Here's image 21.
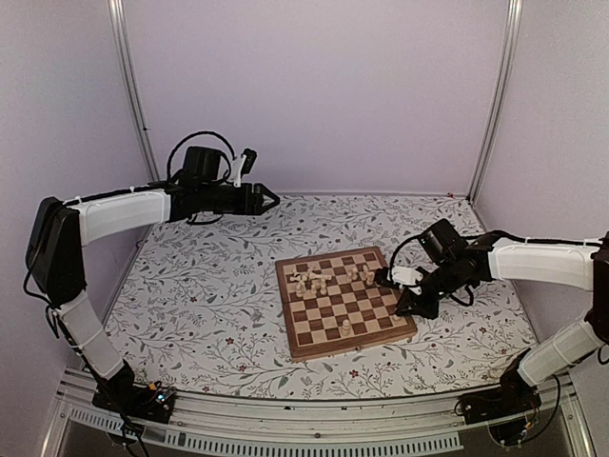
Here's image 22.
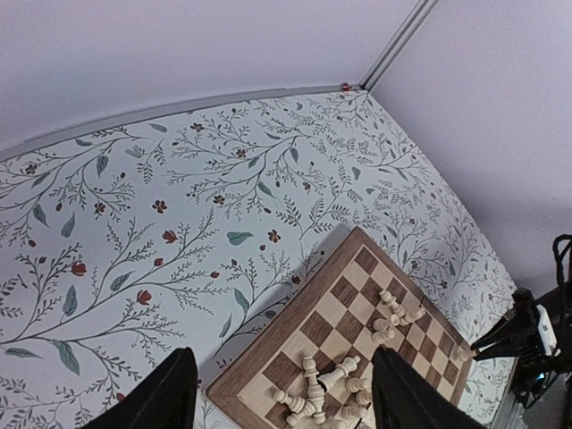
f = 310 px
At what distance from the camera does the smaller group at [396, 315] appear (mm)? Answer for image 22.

344 millimetres

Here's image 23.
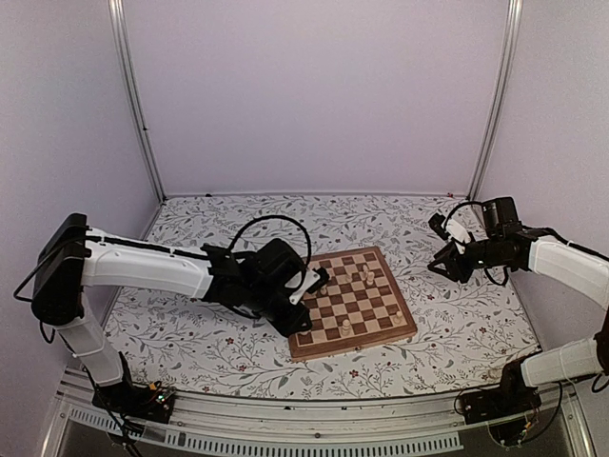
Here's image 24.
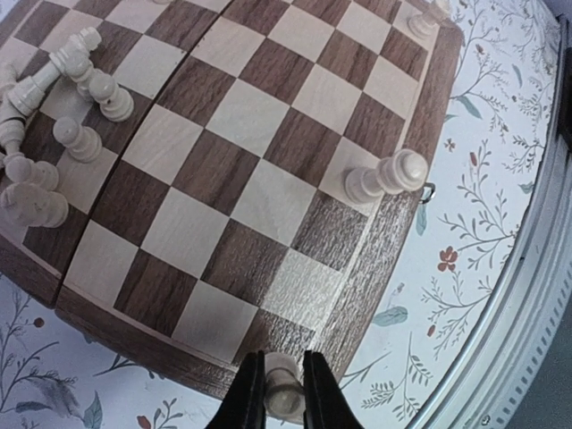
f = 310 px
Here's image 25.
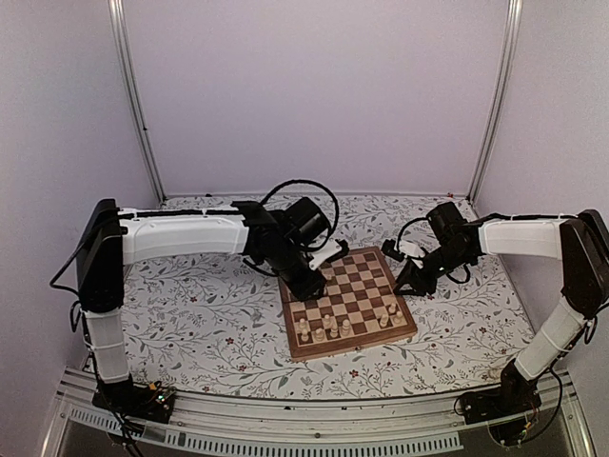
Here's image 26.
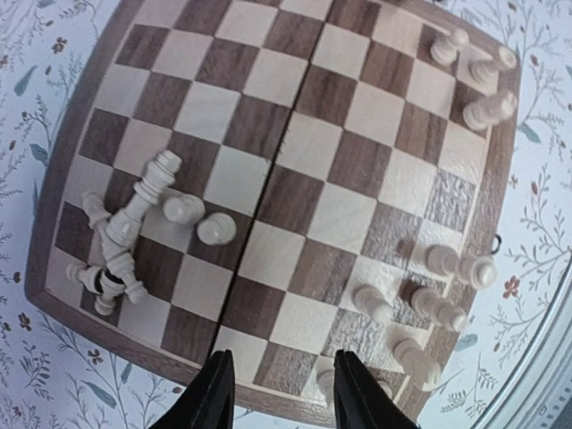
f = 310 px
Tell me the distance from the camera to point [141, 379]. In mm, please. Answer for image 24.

139 millimetres

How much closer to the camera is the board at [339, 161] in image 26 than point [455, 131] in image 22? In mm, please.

488 millimetres

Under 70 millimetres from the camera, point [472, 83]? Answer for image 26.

no

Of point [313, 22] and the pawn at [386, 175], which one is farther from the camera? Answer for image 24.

point [313, 22]

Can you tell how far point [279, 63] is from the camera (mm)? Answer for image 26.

157 millimetres

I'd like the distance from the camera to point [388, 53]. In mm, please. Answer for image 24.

159 millimetres

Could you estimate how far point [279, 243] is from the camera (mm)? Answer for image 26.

157 millimetres

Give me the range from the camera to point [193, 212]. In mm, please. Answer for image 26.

147 millimetres

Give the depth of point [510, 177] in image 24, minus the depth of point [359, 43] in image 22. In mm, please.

-394 millimetres

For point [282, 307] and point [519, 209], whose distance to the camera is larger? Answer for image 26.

point [519, 209]

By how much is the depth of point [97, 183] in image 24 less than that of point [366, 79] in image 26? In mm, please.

37 millimetres

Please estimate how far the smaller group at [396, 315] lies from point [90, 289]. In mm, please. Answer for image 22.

345 millimetres

